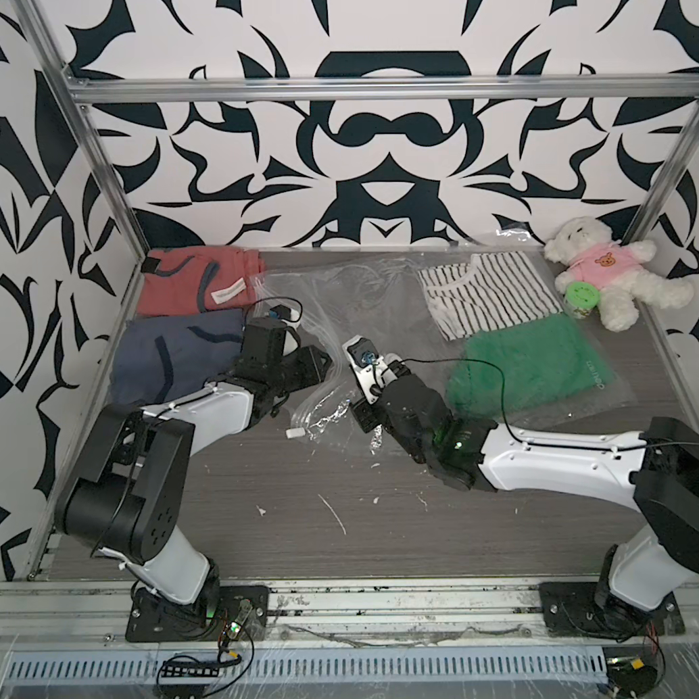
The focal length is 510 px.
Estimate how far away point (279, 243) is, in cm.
124.3
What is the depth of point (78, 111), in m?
0.951
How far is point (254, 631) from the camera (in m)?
0.731
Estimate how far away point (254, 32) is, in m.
0.875
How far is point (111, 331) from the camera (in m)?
1.141
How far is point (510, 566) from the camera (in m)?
0.800
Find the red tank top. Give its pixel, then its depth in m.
(184, 280), 1.130 m
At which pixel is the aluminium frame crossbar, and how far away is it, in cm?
(695, 84), 93.6 cm
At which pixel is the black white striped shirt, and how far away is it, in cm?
(485, 292), 112.8 cm
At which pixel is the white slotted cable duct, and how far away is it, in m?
(514, 663), 0.719 m
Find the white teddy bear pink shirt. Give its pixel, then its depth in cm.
(591, 254), 111.7 cm
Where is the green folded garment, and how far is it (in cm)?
(550, 362), 100.7 cm
